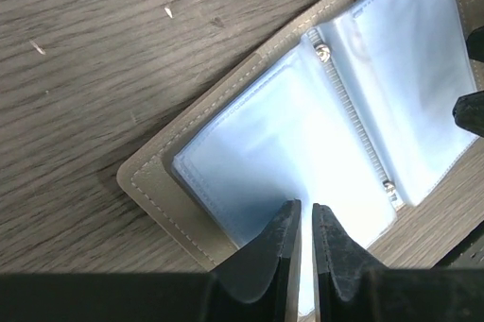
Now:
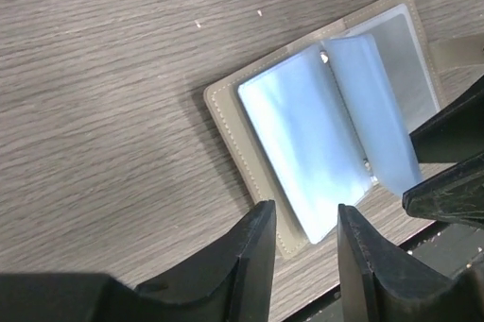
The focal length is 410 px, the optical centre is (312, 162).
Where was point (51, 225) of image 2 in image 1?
out of view
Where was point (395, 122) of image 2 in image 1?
moved
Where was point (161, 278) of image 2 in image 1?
on the gripper
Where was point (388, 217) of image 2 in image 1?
hidden
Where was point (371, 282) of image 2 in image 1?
on the gripper
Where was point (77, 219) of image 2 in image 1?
out of view
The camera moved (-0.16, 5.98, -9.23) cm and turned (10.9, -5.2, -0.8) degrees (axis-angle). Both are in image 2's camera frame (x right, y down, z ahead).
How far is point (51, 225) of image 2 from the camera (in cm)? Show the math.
Match in image 1: out of view, so can't triangulate
Depth ≈ 18.0 cm
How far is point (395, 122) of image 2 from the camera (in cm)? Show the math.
Match in image 1: it moved, so can't triangulate
Depth ≈ 19.3 cm
